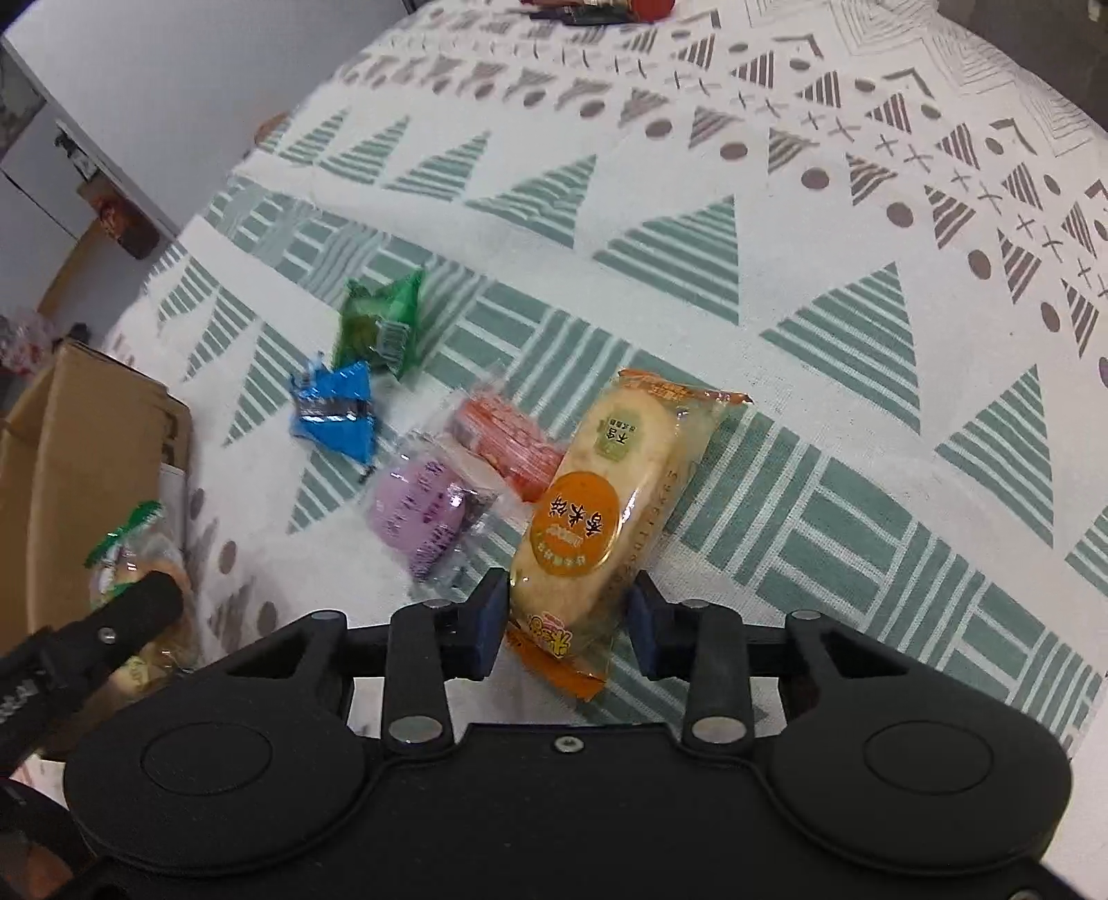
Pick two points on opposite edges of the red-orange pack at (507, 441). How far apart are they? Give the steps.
Real span: about 2.1 cm
Edge pixels: (489, 463), (528, 417)
Span in the image = sqrt((528 - 489)^2 + (463 - 417)^2) = 60 px
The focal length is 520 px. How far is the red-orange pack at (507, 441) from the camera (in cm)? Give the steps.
Depth = focal length * real span / span in the image = 520 * 2.1 / 60 = 18.2 cm
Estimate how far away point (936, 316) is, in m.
0.173
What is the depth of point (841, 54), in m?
0.244
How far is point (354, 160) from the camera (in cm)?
30.2
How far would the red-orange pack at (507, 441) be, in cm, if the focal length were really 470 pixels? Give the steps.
Depth = focal length * real span / span in the image = 470 * 2.1 / 60 = 16.4 cm
